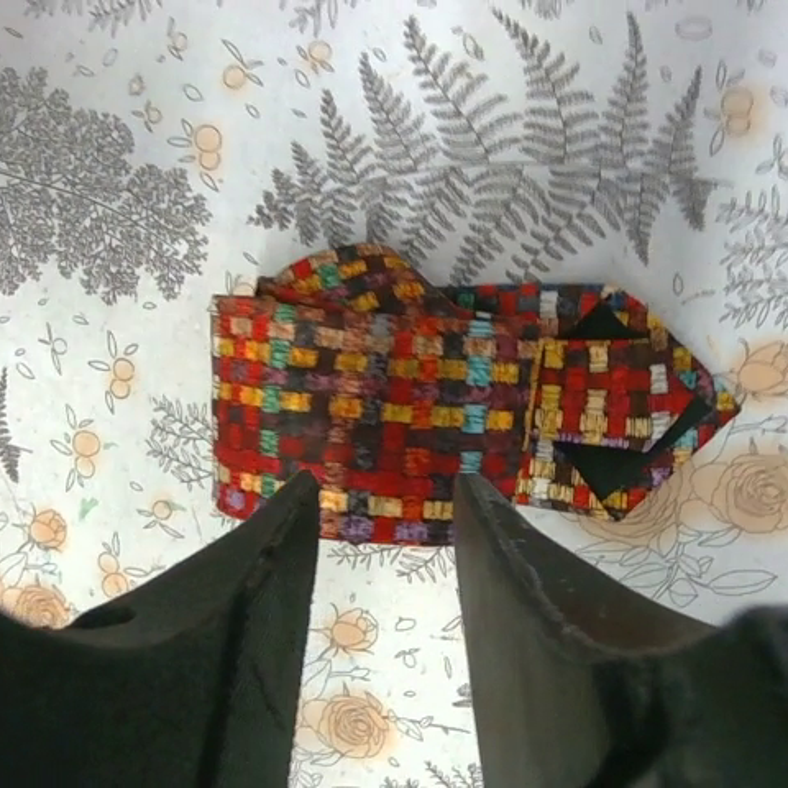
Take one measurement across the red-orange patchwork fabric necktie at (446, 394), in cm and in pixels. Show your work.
True size: about 16.0 cm
Endpoints: (214, 394), (728, 394)
Size in pixels = 728 - 214 = 514 px
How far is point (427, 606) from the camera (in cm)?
26.2
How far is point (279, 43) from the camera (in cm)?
25.3
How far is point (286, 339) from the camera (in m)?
0.200
